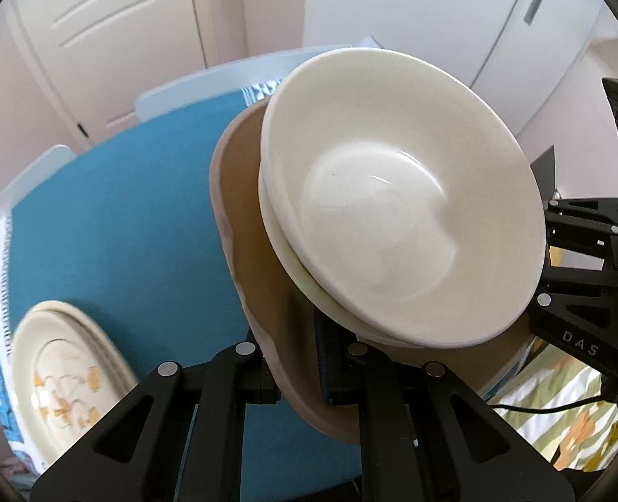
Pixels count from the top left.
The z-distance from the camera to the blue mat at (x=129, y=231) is 16.7 centimeters.
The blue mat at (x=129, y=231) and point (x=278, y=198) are 17.5 centimeters apart.
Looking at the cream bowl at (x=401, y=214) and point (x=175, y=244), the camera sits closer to the cream bowl at (x=401, y=214).
